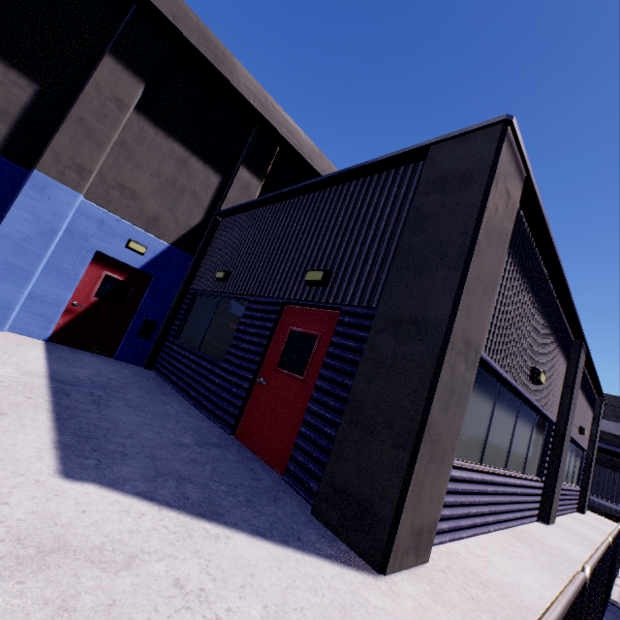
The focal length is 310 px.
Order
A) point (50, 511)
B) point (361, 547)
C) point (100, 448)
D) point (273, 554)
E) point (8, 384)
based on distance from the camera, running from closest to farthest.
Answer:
point (50, 511) < point (273, 554) < point (361, 547) < point (100, 448) < point (8, 384)

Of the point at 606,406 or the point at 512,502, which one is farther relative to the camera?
the point at 606,406

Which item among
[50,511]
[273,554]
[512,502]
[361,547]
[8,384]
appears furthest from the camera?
[512,502]

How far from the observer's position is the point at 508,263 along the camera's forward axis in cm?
475

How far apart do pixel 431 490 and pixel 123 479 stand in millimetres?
2990

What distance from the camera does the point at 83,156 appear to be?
740cm

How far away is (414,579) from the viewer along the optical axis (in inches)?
115

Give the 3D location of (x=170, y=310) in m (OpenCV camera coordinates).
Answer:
(-4.12, 0.01, 9.12)

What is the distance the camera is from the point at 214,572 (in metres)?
2.08

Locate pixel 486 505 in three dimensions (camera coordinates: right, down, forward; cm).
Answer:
(291, 322, 511)

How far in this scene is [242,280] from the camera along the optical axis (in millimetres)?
7184

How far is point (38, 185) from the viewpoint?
6918 millimetres

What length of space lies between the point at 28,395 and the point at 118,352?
16.0 ft

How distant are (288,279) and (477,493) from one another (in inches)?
184

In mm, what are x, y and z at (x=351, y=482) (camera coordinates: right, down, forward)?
(431, 1812, 3248)

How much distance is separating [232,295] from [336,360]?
12.3 feet

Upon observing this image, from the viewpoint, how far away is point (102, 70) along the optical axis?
7484 mm

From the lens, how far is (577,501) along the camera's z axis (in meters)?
12.9

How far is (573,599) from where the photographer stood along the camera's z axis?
1.19 m

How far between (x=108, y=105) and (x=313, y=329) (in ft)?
25.5

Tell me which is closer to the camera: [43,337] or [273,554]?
[273,554]

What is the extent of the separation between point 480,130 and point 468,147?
0.25 meters

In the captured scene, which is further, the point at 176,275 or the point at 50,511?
the point at 176,275
